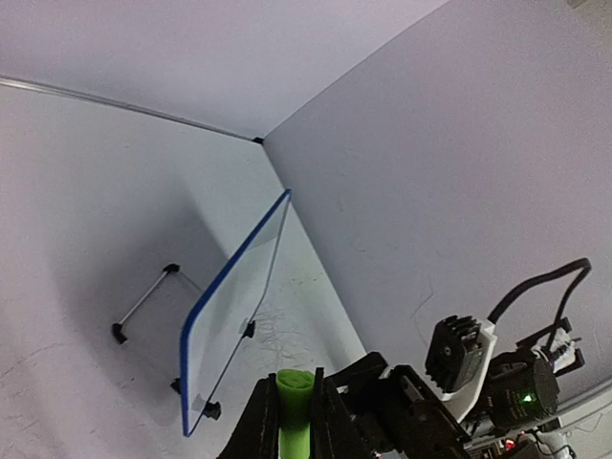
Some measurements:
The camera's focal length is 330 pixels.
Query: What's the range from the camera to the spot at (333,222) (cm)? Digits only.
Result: 85.3
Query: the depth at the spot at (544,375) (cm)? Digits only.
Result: 20.9
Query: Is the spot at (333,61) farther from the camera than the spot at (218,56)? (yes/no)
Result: yes
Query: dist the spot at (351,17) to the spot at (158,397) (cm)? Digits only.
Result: 80.2
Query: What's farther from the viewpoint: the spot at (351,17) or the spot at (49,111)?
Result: spot at (351,17)
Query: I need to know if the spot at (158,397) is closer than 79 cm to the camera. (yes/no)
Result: yes
